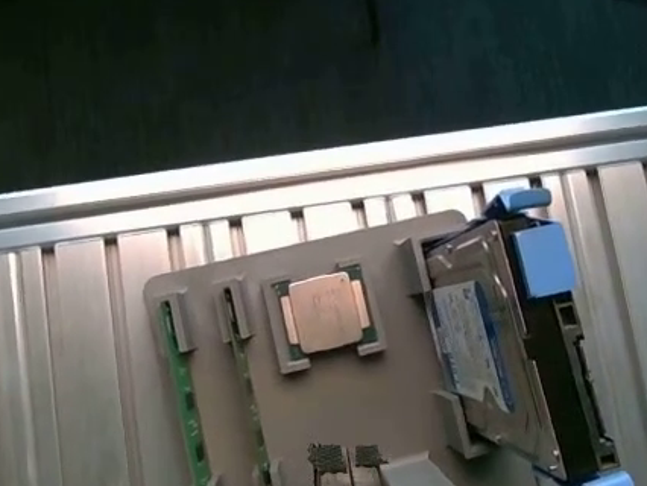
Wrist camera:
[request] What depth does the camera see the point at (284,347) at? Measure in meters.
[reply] 0.359 m
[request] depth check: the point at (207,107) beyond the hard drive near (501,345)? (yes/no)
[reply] Yes
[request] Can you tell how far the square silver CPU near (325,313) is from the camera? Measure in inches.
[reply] 14.1 in
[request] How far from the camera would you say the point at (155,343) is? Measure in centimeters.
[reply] 37.1 cm
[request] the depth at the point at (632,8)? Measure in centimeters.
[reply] 138.0 cm
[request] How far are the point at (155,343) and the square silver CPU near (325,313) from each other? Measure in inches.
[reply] 4.3 in
